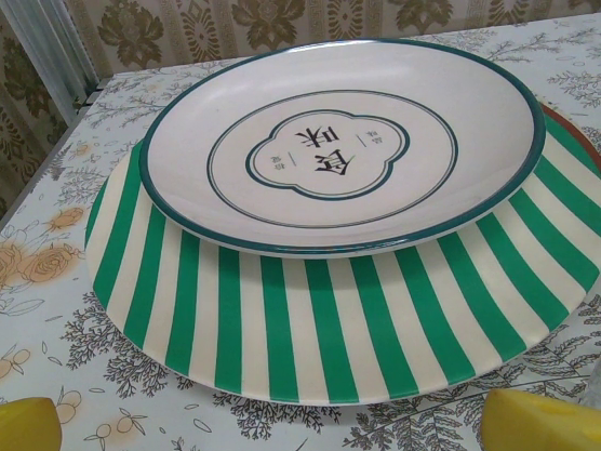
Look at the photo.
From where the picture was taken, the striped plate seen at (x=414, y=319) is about 158 mm away.
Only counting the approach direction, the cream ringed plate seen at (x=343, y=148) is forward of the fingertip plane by 165 mm.
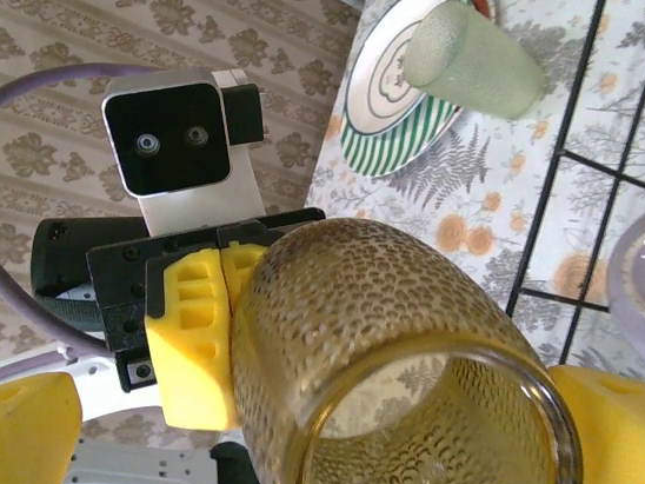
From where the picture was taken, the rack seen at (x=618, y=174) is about 277 mm away.
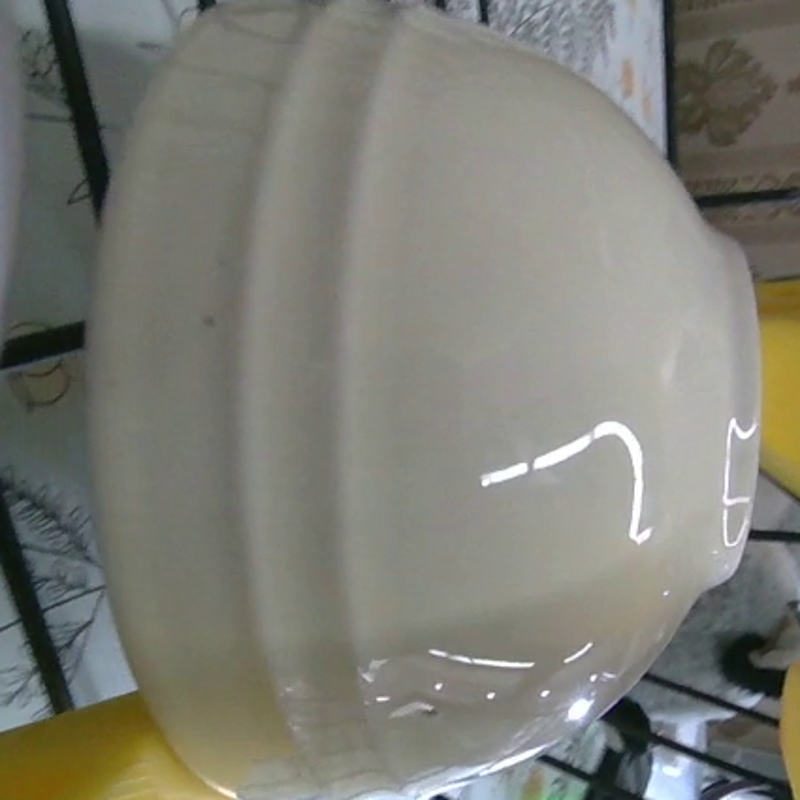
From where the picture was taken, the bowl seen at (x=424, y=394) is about 66 mm away.
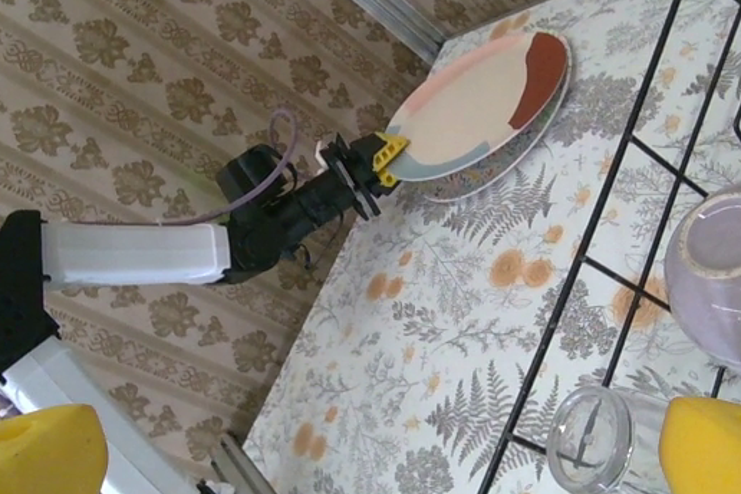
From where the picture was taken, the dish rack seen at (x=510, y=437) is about 299 mm away.
